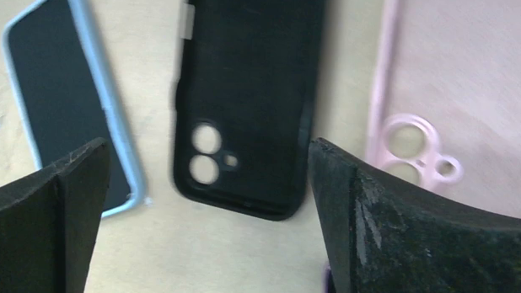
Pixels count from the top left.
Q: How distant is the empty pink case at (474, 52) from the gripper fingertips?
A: Approx. 11.6 cm
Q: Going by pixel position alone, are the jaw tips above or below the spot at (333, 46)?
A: Below
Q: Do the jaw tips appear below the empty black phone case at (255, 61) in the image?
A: Yes
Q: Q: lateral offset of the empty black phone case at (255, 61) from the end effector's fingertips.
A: 2.3 cm to the right
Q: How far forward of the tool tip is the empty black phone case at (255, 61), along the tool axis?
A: Approx. 5.5 cm
